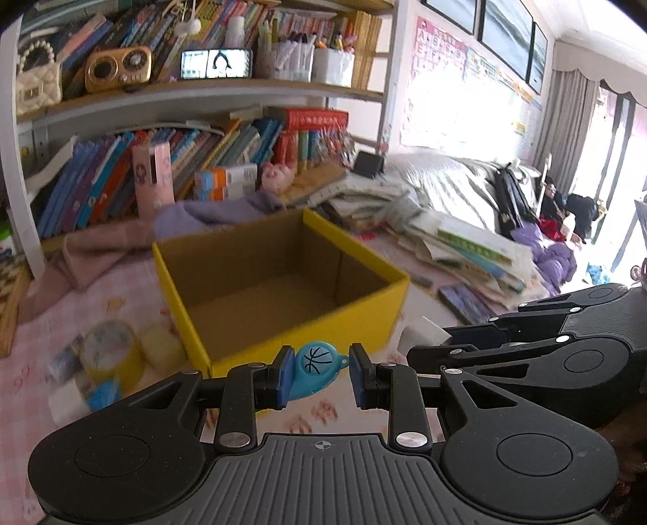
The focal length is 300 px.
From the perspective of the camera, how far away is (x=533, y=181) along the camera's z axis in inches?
84.23

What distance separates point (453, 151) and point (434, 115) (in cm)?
33.0

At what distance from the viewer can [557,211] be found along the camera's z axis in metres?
2.082

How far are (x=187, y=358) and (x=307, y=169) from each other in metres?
0.612

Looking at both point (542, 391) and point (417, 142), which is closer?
point (542, 391)

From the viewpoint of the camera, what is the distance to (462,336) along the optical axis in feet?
0.638

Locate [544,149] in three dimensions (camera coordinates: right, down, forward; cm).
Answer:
(262.7, -155.0, 265.1)

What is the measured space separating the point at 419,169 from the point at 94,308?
122.4 centimetres

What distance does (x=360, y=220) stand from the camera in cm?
68.0

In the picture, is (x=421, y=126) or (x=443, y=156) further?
(x=443, y=156)

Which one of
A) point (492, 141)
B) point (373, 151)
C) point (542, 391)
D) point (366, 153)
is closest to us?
point (542, 391)

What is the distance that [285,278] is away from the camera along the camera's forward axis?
0.511 m

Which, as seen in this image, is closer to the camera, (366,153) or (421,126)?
(366,153)

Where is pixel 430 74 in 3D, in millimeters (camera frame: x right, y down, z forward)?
(525, -1023, 1183)

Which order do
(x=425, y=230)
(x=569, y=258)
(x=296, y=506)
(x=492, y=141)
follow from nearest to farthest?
(x=296, y=506), (x=425, y=230), (x=569, y=258), (x=492, y=141)

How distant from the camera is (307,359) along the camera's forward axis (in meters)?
0.148

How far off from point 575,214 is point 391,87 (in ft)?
9.189

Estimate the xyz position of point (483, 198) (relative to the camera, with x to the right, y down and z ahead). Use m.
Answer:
(0.897, -0.460, 1.501)

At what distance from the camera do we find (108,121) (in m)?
0.563

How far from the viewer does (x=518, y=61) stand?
5.076 feet

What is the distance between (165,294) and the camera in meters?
0.349

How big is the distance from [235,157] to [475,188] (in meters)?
1.311

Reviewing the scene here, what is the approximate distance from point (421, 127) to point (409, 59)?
37.4 centimetres
